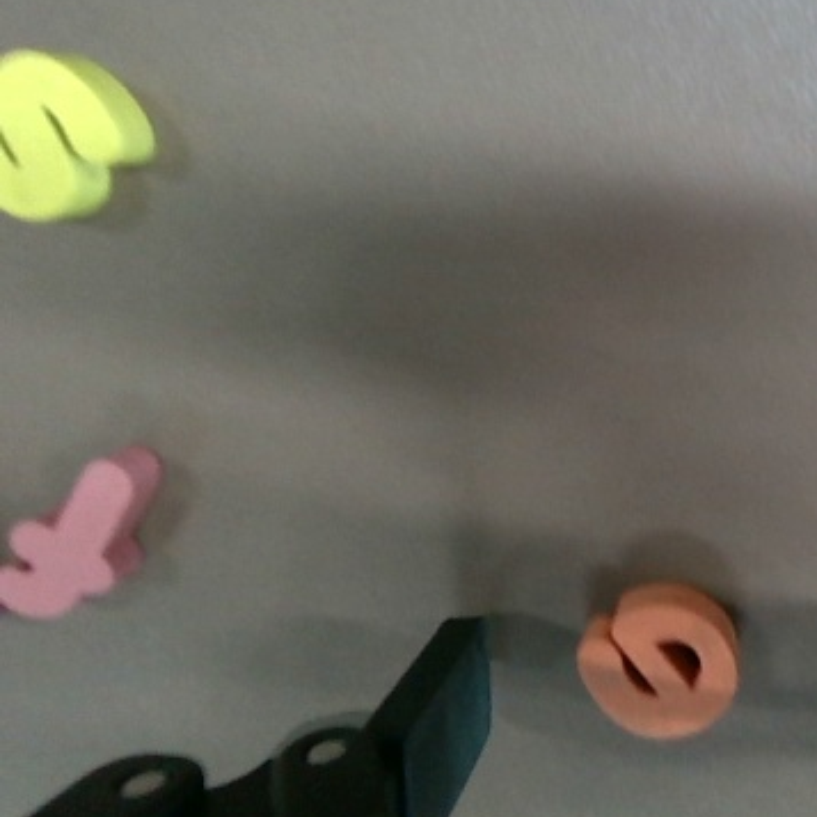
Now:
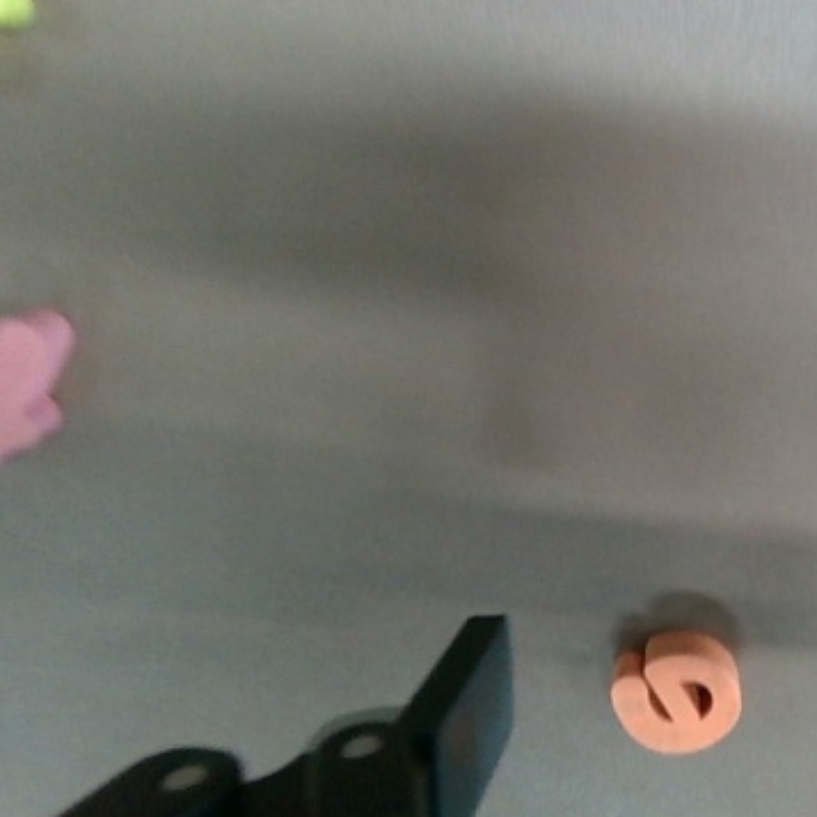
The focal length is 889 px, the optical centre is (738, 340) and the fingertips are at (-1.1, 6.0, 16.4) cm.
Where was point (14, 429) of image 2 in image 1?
[91, 571]
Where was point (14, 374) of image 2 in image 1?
[100, 516]
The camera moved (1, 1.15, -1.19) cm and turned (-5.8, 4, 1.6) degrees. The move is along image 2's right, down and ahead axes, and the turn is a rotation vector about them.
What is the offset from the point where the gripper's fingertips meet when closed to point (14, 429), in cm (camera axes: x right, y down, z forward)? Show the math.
Same point in image 1: (91, 571)
Lens distortion: small
Without the rotation = (91, 571) rotated by (5.8, -4, -1.6) degrees = (13, 506)
Parallax in y = 506 - 429 = 77 px
Pixels from centre = 506 - 340 = 166 px
Depth = (focal length * move down - pixels from centre * move ahead) / parallax = (889 * 1.15 - 166 * (-1.19)) / 77 = (1022.35 - (-197.54)) / 77 = 1219.89 / 77 = 15.8 cm
Right of the camera = (x - centre x) * depth / focal length = (14 - 738) * 15.8 / 889 = -12.9 cm
Down from the camera = (y - centre y) * depth / focal length = (429 - 340) * 15.8 / 889 = 1.6 cm
Offset = (right, down, depth) - fingertips = (-12.9, 1.6, 15.8) - (-1.1, 6.0, 16.4) = (-11.8, -4.4, -0.6) cm
Between the fingers? no
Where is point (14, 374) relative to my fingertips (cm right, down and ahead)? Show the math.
Same point in image 1: (100, 516)
Lens distortion: small
Without the rotation = (100, 516) rotated by (5.8, -4, -1.6) degrees = (17, 450)
Parallax in y = 450 - 374 = 76 px
Pixels from centre = 450 - 340 = 110 px
Depth = (focal length * move down - pixels from centre * move ahead) / parallax = (889 * 1.15 - 110 * (-1.19)) / 76 = (1022.35 - (-130.9)) / 76 = 1153.25 / 76 = 15.2 cm
Right of the camera ~ -12.6 cm
Down from the camera ~ 0.6 cm
Offset = (right, down, depth) - fingertips = (-12.6, 0.6, 15.2) - (-1.1, 6.0, 16.4) = (-11.5, -5.4, -1.2) cm
Between the fingers? no
